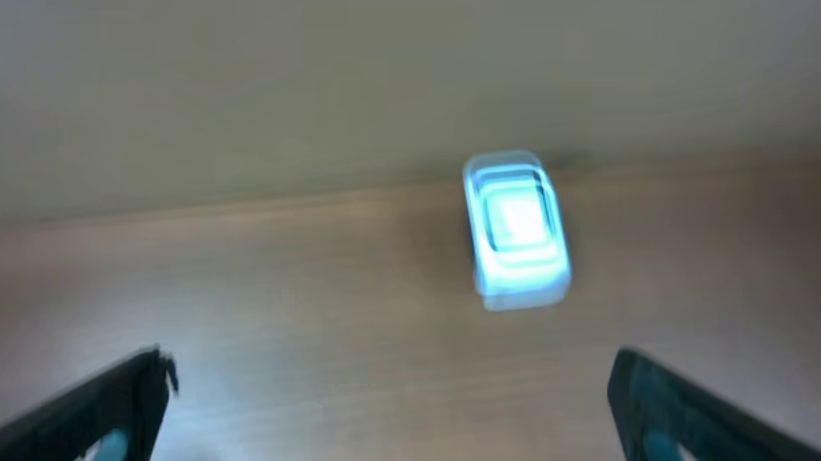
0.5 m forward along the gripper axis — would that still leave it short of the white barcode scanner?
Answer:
No
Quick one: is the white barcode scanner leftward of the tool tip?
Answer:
No
